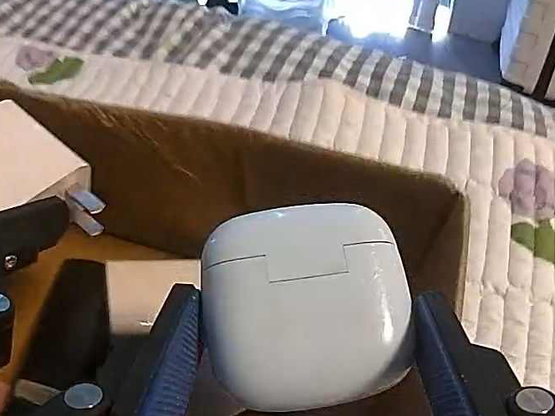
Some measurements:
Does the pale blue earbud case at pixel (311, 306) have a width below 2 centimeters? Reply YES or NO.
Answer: NO
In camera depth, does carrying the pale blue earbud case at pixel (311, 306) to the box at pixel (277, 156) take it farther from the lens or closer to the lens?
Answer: farther
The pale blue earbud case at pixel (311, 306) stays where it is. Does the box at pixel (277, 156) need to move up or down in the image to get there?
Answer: down
